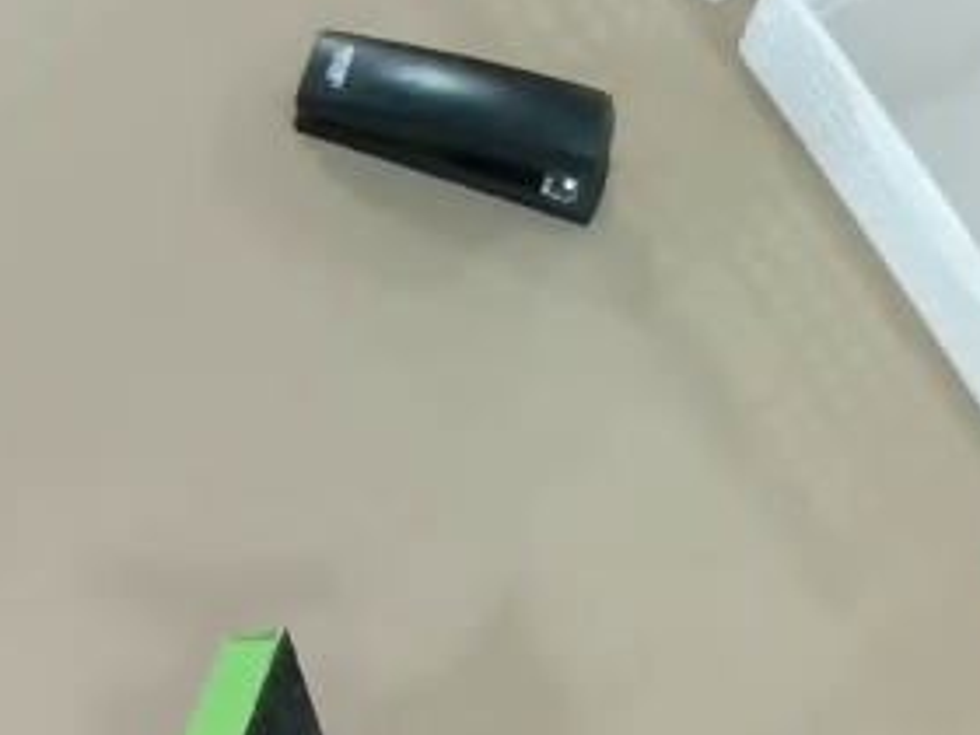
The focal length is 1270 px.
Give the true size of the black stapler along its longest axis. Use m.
~0.115 m
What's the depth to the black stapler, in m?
~0.443 m
